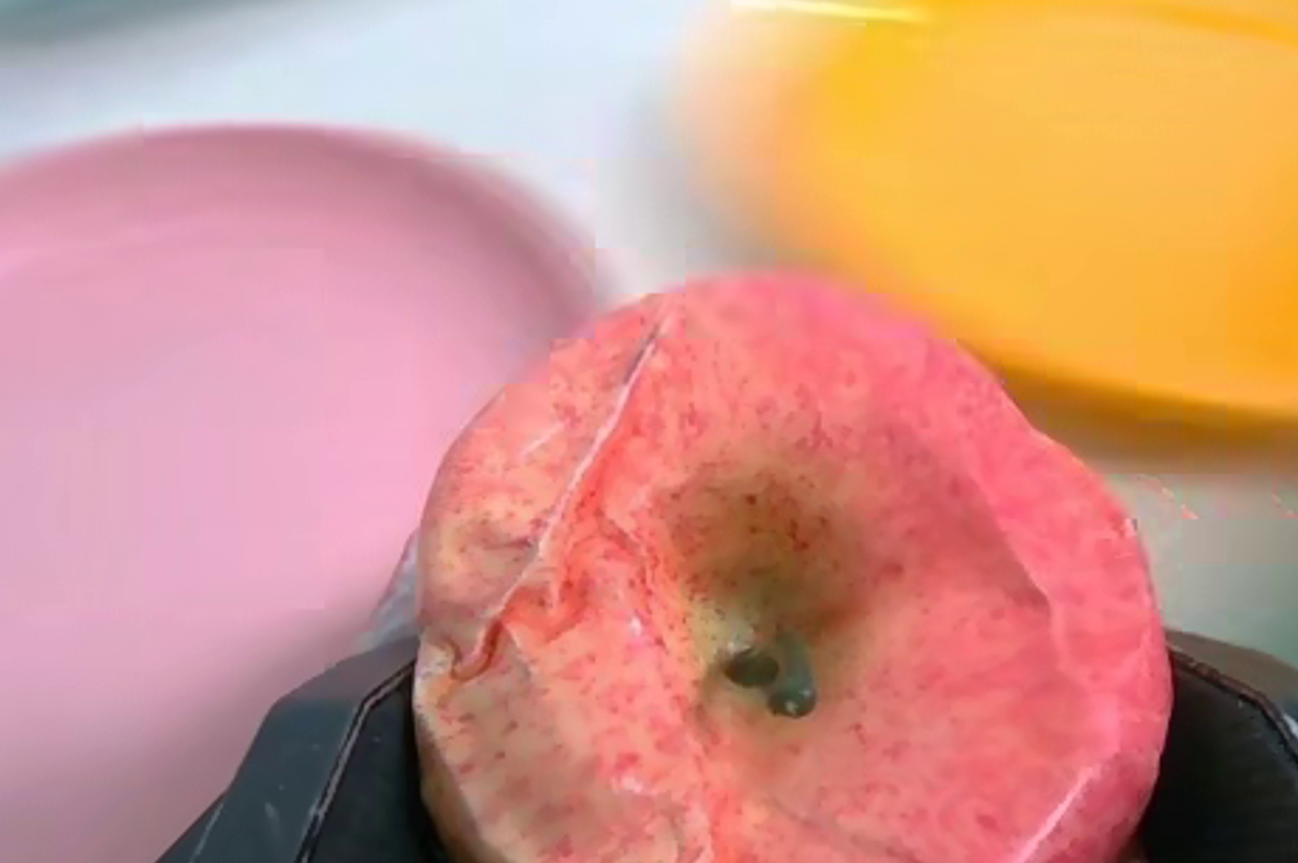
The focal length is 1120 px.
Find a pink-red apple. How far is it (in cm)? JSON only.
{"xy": [794, 664], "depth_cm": 8.9}
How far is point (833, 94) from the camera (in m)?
0.26
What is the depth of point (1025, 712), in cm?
7.6
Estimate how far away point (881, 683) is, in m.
0.08
